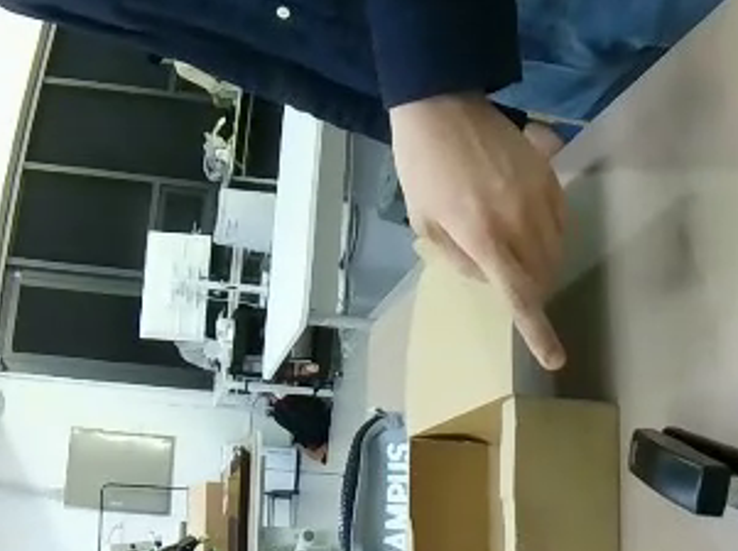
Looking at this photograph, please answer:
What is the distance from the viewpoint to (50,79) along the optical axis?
6.61 metres

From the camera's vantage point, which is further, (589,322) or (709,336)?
(589,322)

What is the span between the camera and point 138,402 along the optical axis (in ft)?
19.93

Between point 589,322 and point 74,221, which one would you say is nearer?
point 589,322

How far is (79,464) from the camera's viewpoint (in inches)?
228.92

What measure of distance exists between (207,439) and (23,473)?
1329mm

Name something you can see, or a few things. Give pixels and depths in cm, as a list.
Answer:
- box (518, 525): 57.4 cm

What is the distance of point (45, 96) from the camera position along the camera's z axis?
6568 mm

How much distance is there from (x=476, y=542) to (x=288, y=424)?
4.55 meters

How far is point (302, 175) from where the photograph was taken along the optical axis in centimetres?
219.5

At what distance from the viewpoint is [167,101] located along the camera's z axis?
678.2 cm

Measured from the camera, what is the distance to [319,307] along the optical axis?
79.22 inches

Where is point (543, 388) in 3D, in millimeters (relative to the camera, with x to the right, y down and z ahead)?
(146, 94, 728)

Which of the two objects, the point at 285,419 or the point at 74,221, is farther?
the point at 74,221

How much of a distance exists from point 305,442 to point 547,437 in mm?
4735

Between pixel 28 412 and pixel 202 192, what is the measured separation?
2.08m

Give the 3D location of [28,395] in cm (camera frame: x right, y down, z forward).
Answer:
(-240.9, 79.5, 589.7)

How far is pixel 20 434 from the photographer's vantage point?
5800 millimetres
